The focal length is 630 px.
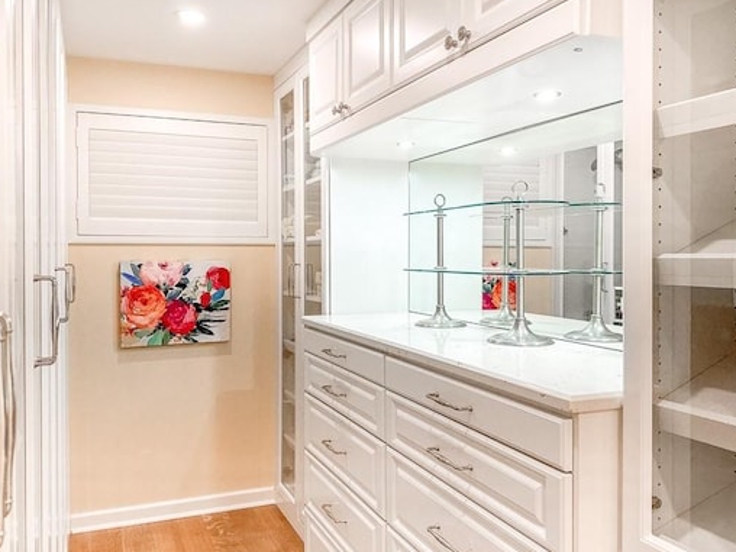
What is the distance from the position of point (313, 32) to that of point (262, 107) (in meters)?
0.94

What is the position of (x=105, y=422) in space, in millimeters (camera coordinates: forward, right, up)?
(3206, -1342, -746)

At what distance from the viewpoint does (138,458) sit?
3279 millimetres

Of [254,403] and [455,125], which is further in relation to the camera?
[254,403]

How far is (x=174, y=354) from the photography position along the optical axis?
11.0ft

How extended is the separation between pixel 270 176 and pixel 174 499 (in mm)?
1809

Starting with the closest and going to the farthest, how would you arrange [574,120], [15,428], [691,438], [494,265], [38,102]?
[15,428], [691,438], [38,102], [574,120], [494,265]

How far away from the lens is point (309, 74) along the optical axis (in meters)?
2.84

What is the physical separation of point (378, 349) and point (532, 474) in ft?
2.45

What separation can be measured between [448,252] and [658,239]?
1455 millimetres

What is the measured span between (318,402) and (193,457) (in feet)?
4.23

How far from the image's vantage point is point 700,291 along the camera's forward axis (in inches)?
44.1

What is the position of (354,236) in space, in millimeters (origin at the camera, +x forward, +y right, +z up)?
(2785, -61, 172)

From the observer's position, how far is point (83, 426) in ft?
10.4

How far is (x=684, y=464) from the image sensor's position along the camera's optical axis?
45.0 inches

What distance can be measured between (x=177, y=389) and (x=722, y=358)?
9.18ft

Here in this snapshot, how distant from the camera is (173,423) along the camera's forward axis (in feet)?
11.0

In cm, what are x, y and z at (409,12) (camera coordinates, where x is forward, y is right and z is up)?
(186, 12, 78)

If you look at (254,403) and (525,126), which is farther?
(254,403)

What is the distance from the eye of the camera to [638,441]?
1173 millimetres

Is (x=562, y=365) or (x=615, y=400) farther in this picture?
(x=562, y=365)

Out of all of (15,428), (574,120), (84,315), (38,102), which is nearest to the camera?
(15,428)

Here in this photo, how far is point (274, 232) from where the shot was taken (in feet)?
11.5
